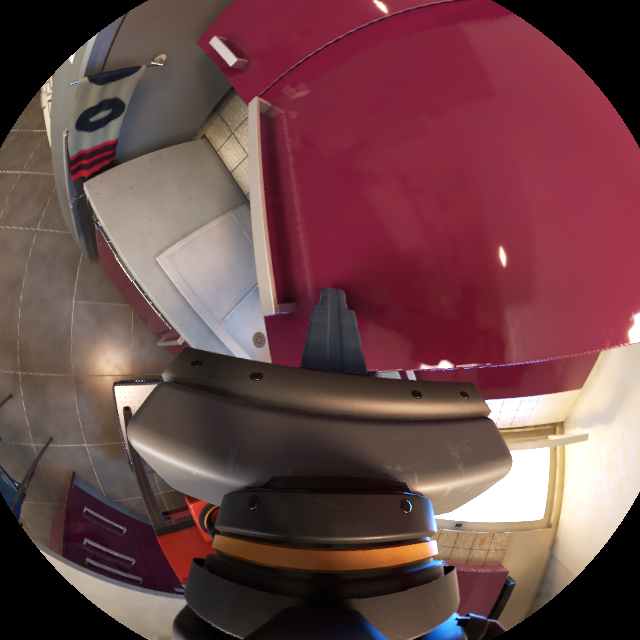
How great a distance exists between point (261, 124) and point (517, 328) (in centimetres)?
44.4

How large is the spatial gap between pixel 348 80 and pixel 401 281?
0.902 feet

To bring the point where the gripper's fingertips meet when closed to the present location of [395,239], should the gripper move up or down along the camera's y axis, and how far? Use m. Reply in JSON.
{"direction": "up", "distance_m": 0.049}

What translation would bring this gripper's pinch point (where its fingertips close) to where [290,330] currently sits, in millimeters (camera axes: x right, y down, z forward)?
(-46, 31, 52)

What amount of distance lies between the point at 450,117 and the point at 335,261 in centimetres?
18.9

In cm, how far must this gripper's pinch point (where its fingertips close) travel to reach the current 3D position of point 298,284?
5.4

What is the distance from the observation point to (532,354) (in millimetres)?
107

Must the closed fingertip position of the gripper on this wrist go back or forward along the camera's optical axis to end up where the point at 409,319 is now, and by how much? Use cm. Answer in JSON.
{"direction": "back", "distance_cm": 3.7}

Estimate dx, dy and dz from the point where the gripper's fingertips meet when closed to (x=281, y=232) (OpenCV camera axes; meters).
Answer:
(-0.058, -0.088, 0.043)

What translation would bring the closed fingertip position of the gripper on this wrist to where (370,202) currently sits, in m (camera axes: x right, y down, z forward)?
(0.035, -0.089, -0.030)

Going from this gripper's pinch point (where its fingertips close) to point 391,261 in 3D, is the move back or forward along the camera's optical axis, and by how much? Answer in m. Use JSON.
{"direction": "back", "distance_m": 0.033}

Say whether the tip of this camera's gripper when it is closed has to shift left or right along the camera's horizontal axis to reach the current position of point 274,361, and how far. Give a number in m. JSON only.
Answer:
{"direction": "left", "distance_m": 0.072}

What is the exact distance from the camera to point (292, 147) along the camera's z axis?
224mm

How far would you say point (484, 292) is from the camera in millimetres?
130

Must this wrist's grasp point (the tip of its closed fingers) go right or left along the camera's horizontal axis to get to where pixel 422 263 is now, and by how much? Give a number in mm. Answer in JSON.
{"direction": "right", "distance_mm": 71}

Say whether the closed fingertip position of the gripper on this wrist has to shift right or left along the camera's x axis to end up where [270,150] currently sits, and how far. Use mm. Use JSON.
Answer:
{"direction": "left", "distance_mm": 84}

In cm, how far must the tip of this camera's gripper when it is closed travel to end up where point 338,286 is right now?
1.6

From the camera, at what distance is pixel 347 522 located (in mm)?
27

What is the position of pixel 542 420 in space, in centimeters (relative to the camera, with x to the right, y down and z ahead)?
(171.4, 77.4, 92.1)

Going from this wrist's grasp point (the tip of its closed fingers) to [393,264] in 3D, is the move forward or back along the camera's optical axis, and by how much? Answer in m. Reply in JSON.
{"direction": "back", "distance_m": 0.034}
